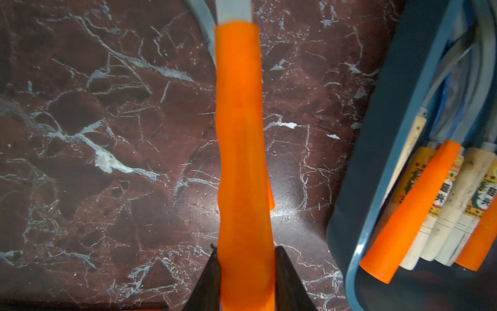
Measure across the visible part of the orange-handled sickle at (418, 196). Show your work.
Physical size ≈ 14.4 cm
Edges: (372, 276), (451, 141)
Apparent size = √((451 − 372)² + (276 − 141)²) = 156 px
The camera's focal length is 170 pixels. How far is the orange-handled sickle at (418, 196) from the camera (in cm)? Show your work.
Depth = focal length × physical size / apparent size = 170 × 14.4 / 156 = 15.7 cm
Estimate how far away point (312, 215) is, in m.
0.211
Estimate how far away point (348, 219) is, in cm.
16.0
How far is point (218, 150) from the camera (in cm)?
19.0
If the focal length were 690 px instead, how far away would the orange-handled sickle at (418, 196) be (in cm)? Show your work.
Depth = focal length × physical size / apparent size = 690 × 14.4 / 156 = 63.7 cm
